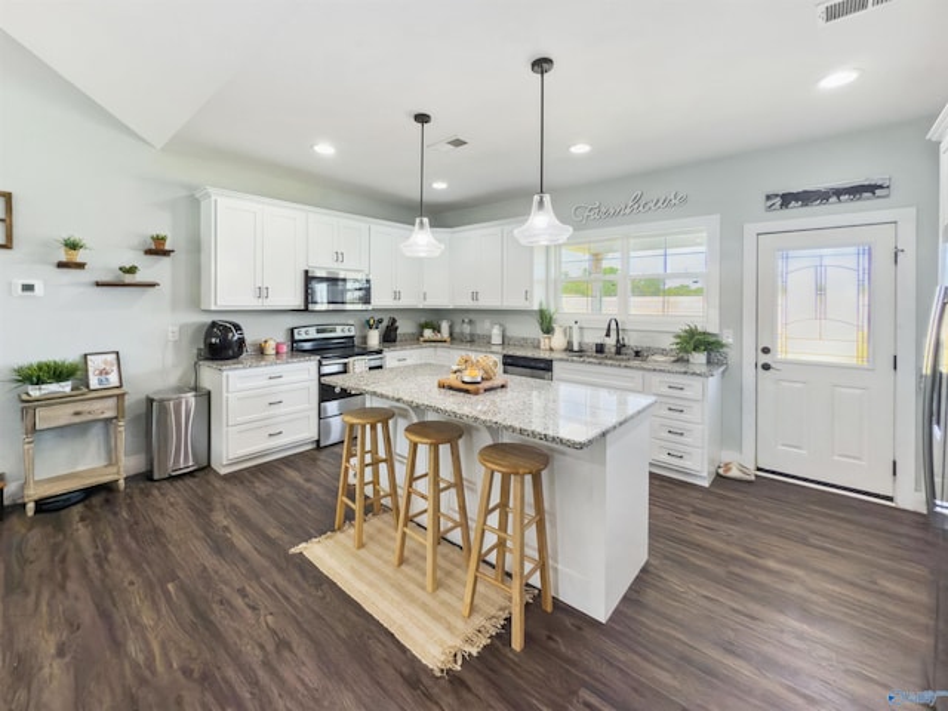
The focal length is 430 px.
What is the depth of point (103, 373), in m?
3.311
